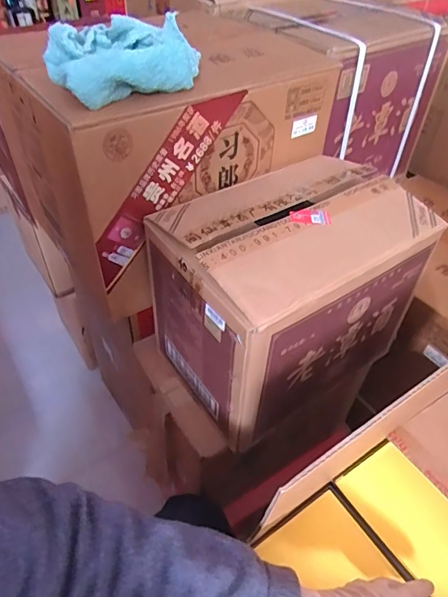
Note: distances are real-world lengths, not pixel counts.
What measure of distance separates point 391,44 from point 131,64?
502 mm

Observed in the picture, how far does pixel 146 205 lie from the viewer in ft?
1.827

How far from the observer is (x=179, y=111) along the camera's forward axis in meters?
0.503

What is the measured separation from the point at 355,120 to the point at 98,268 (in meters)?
0.540

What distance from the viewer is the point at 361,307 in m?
0.537

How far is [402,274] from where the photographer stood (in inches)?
21.98

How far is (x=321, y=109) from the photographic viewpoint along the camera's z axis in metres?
0.650

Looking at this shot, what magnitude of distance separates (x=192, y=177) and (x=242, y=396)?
0.296 meters

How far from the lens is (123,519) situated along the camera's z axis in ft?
1.055

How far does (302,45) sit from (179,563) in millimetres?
705

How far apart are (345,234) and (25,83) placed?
428 mm

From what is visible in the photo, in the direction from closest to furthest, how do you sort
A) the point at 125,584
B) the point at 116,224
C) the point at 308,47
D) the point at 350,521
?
the point at 125,584, the point at 350,521, the point at 116,224, the point at 308,47

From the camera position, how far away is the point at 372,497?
50.1 centimetres

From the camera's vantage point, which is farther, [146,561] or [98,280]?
[98,280]

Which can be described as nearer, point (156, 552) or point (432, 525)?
point (156, 552)

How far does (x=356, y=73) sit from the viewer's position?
2.317ft

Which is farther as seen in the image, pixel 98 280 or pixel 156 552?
pixel 98 280

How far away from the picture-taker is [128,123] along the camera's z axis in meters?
0.468

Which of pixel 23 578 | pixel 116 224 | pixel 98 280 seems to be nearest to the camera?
pixel 23 578

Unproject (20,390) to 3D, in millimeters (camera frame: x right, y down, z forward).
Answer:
(-1037, 470, 2155)

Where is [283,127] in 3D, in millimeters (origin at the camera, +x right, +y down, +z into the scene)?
(86, -250, 619)

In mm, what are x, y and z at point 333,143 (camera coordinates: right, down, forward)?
(199, -282, 773)

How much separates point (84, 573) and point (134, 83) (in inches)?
18.08
